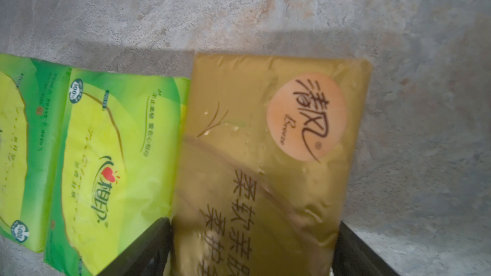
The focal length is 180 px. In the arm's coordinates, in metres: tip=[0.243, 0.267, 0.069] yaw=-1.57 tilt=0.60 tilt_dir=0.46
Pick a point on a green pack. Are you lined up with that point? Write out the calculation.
Green pack: at (32, 82)
Spot straight below the gripper: (249, 225)
Error right in the picture: about -0.172 m
Error up in the picture: about 0.081 m
Picture right, in the arm's axes = (cos(yaw), sin(yaw)) = (cos(-1.57), sin(-1.57)) = (0.001, -1.000)
Picture up, in the arm's axes = (-sin(yaw), cos(yaw)) = (1.000, 0.001)
Move = error right * picture right + error up * picture up = -0.172 * (0.001, -1.000) + 0.081 * (1.000, 0.001) = (0.081, 0.172) m
New position = tip + move = (0.243, 0.267) + (0.081, 0.172) = (0.324, 0.439) m
Length of the move = sqrt(0.081^2 + 0.172^2) = 0.190 m
Lined up (within 0.02 m)? 0.190 >= 0.02, so no
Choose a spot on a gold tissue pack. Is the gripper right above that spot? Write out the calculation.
Gold tissue pack: at (274, 111)
Spot straight below the gripper: (249, 225)
Error right in the picture: about 0.016 m
Error up in the picture: about 0.053 m
Picture right, in the arm's axes = (cos(yaw), sin(yaw)) = (cos(-1.57), sin(-1.57)) = (0.001, -1.000)
Picture up, in the arm's axes = (-sin(yaw), cos(yaw)) = (1.000, 0.001)
Move = error right * picture right + error up * picture up = 0.016 * (0.001, -1.000) + 0.053 * (1.000, 0.001) = (0.053, -0.016) m
New position = tip + move = (0.243, 0.267) + (0.053, -0.016) = (0.296, 0.251) m
Length of the move = sqrt(0.053^2 + (-0.016)^2) = 0.055 m
Lined up (within 0.02 m)? 0.055 >= 0.02, so no
